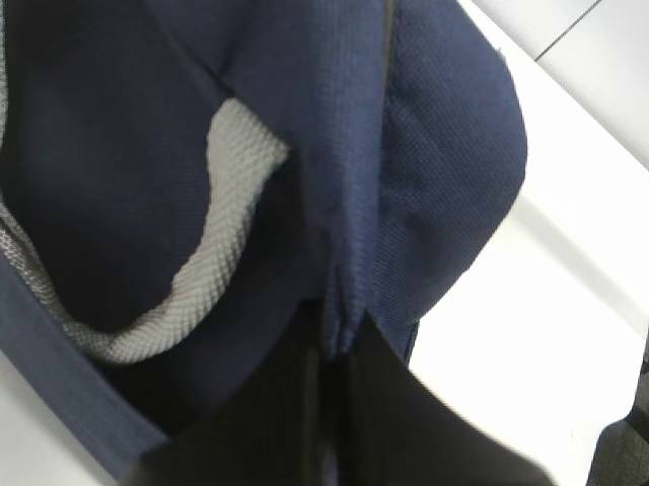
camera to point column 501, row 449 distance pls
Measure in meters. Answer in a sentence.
The estimated depth of point column 501, row 449 from the camera is 0.064 m.
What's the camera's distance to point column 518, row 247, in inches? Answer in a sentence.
The camera sees point column 518, row 247 at a depth of 18.8 in.
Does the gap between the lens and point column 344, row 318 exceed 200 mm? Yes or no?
no
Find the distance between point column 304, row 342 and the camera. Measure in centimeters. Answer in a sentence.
Point column 304, row 342 has a depth from the camera of 9.4 cm.
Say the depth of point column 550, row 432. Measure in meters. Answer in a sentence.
The camera is separated from point column 550, row 432 by 0.382 m.
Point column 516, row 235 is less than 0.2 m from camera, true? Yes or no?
no
